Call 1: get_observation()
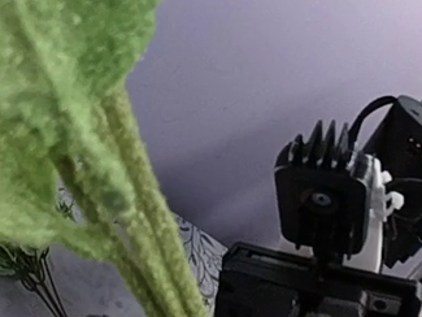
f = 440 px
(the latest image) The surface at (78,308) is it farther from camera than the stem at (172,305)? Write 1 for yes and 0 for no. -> 1
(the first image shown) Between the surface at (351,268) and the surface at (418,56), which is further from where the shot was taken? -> the surface at (418,56)
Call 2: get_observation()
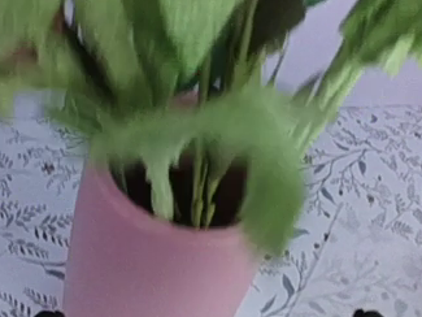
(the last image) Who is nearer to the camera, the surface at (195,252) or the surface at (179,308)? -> the surface at (195,252)
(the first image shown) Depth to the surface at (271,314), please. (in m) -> 0.180 metres
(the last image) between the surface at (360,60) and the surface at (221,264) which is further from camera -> the surface at (221,264)
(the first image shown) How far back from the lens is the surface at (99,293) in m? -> 0.490 metres
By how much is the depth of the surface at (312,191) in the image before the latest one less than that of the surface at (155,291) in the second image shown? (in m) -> 0.024 metres
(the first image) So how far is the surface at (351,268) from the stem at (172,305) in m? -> 0.148 metres
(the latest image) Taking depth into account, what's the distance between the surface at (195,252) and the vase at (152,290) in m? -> 0.033 metres
